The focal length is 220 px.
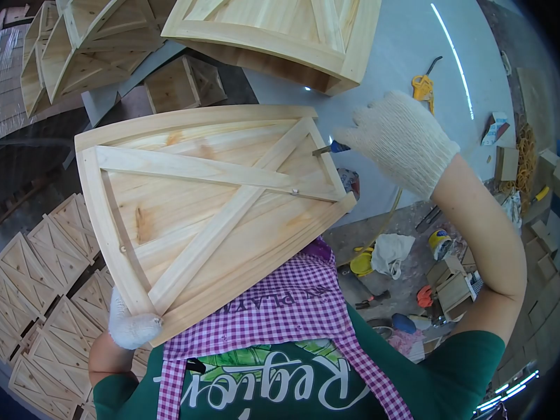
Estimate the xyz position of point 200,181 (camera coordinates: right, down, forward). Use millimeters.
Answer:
(-90, -33, 231)

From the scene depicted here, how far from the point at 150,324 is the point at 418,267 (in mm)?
751

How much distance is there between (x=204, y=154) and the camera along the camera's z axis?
0.782ft

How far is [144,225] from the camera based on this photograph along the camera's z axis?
185mm

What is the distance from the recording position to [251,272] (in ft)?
0.776

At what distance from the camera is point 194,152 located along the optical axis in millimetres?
231

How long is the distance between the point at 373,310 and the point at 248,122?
2.660ft

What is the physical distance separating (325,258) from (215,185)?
0.313 m

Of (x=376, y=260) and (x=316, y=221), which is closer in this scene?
(x=316, y=221)

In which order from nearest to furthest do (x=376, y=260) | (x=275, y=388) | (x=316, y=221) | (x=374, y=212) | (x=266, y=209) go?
(x=275, y=388) → (x=266, y=209) → (x=316, y=221) → (x=374, y=212) → (x=376, y=260)

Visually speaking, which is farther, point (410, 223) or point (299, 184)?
point (410, 223)

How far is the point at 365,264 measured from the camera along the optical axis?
617mm

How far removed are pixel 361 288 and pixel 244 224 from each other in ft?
1.844

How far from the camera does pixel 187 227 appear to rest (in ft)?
0.687

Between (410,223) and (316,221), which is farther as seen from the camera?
(410,223)

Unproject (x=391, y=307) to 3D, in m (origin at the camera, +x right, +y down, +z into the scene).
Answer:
(0.450, 0.378, 0.709)

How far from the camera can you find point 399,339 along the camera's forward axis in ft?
2.304

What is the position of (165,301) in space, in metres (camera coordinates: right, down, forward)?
(-0.109, 0.089, 0.172)

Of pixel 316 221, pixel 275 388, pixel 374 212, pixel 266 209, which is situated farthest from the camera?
pixel 374 212

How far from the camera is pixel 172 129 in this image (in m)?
0.218

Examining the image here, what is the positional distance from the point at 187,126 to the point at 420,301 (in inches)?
35.05

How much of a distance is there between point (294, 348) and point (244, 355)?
0.050 meters

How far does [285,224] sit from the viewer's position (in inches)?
11.42
